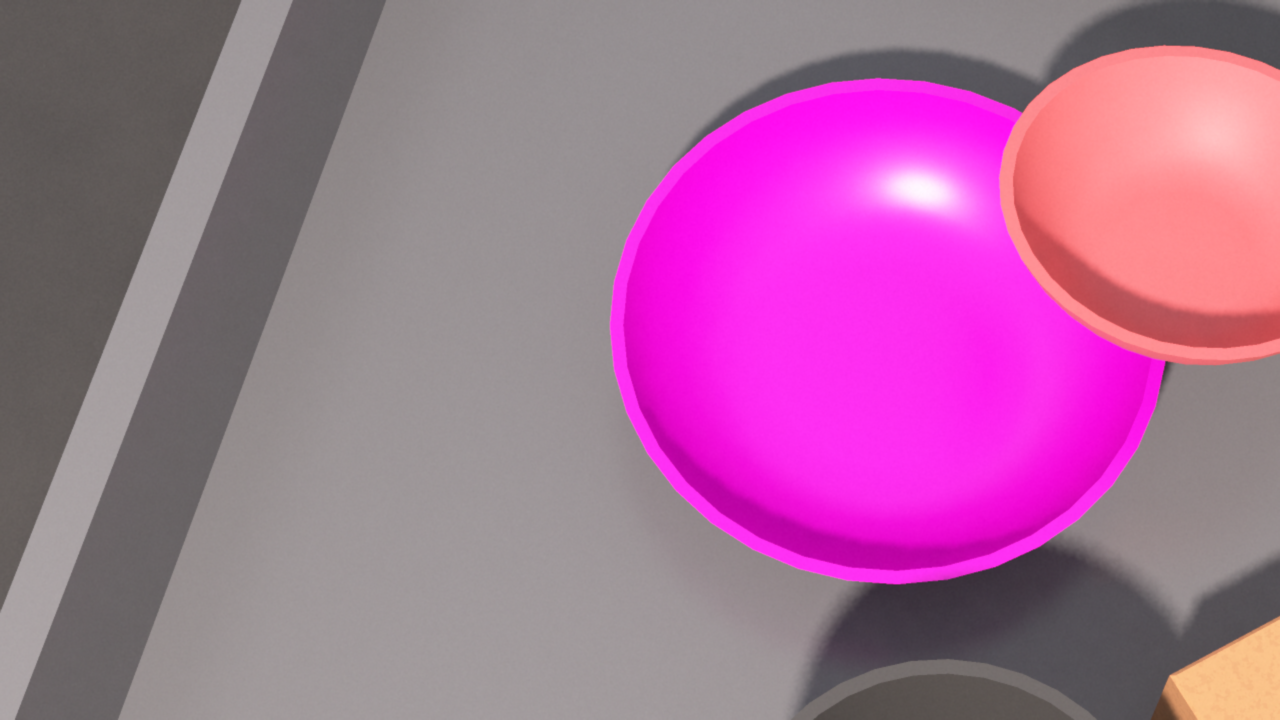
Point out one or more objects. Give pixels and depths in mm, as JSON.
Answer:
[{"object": "bowl", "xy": [865, 342], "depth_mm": 724}]

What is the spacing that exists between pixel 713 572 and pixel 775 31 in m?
0.142

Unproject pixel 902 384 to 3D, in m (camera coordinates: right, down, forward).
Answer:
(0.061, 0.006, 0.720)

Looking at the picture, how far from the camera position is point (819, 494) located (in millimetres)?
708

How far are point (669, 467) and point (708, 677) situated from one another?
0.049 meters

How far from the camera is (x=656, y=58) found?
76.1 centimetres

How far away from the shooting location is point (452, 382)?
72.7 centimetres

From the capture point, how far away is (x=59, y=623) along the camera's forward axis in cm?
63.4

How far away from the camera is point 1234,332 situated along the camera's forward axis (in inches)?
26.96

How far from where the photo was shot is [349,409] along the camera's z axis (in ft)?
2.377

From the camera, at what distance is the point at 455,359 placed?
72.9 centimetres

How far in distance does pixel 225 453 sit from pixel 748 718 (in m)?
0.137

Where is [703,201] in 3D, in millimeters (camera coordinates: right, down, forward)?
(15, -37, 723)

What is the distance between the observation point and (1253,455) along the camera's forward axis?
71.5cm

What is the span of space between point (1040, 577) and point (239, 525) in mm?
183

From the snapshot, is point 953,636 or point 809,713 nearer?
point 809,713

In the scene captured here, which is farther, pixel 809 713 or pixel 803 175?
pixel 803 175
